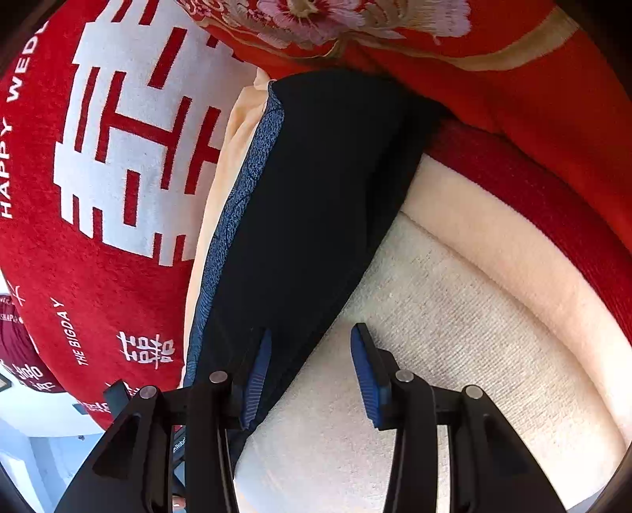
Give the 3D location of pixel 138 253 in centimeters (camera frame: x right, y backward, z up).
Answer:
(-27.4, -31.7, 2.8)

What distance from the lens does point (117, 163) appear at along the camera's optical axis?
0.703 ft

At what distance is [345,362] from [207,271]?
0.597ft

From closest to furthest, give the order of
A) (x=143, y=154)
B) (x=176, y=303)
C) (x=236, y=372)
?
1. (x=236, y=372)
2. (x=143, y=154)
3. (x=176, y=303)

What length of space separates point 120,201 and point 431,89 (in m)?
0.36

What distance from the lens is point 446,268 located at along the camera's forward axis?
9.3cm

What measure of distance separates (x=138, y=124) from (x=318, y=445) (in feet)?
1.23

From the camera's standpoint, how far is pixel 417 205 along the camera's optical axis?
102 mm

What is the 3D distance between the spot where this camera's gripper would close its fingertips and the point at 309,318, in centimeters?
1.7

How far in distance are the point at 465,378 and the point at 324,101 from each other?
159 millimetres

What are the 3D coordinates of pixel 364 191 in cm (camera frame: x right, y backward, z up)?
(2.7, -11.6, 4.0)

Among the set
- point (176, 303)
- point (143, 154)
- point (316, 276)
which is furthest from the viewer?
point (176, 303)

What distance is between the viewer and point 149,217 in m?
0.29

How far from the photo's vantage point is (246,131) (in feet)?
0.80

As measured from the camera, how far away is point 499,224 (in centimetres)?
7.2

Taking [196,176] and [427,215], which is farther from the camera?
[196,176]

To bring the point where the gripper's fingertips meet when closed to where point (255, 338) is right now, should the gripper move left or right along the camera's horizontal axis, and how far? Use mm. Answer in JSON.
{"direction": "left", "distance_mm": 26}

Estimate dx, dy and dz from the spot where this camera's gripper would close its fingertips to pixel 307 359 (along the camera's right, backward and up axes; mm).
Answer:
(-3, -29, -24)

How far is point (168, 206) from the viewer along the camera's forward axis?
0.30 m

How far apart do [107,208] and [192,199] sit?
134 mm

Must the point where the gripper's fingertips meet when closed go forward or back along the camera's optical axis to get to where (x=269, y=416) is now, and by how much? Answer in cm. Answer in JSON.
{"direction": "forward", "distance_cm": 6.2}

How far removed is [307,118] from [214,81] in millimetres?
198

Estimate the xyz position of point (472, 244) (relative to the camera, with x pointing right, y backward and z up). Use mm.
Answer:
(65, -82, 11)

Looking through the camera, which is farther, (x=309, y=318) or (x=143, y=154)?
(x=143, y=154)

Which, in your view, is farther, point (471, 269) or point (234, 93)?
point (234, 93)

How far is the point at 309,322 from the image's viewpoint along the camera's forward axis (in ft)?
0.47

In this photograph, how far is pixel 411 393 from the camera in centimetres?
6.5
